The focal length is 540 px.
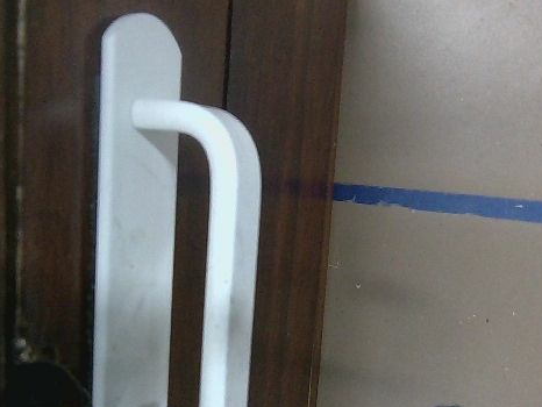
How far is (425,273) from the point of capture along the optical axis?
26.8 cm

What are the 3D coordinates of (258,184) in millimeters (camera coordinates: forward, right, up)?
(135, -3, 5)

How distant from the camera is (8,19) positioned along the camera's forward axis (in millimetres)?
108

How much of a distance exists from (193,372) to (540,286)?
0.164 m

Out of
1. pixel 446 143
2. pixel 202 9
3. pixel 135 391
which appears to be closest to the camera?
pixel 135 391

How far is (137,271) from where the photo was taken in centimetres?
14.1

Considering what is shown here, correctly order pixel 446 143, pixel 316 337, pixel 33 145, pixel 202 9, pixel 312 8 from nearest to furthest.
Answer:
pixel 33 145 → pixel 202 9 → pixel 312 8 → pixel 446 143 → pixel 316 337

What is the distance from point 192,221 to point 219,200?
42 millimetres

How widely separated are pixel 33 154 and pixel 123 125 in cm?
2.4

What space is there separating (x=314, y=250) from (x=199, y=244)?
10.9cm

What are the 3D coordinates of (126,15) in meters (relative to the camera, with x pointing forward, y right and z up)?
(0.134, -0.035, 0.046)

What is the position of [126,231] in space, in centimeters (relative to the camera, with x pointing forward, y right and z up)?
(13.6, -3.7, -0.7)

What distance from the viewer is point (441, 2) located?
0.855 ft

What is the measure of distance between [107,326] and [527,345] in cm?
19.8

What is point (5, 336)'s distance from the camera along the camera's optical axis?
0.372ft

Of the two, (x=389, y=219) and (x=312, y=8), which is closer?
(x=312, y=8)

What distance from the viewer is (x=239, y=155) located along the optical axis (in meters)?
0.127

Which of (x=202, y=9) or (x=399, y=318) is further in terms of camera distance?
(x=399, y=318)

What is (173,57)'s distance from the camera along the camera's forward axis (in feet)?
0.477

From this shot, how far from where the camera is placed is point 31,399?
121mm

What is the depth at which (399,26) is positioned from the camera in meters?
0.270

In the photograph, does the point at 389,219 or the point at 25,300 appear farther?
the point at 389,219

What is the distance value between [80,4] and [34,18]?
1.3 centimetres
